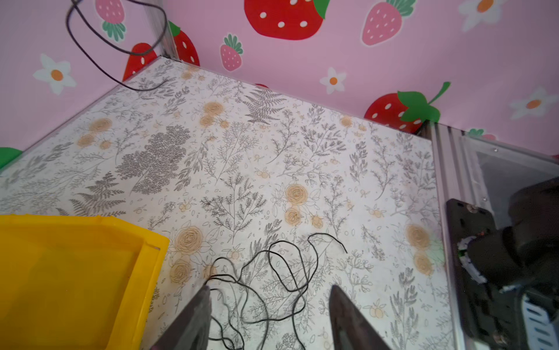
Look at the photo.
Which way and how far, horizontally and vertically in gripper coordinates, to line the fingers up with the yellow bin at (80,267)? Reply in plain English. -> The gripper should go 24.7 centimeters left and 11.8 centimeters down.
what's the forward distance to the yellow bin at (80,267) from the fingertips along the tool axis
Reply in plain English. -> 12.3 centimeters forward.
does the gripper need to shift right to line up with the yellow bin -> no
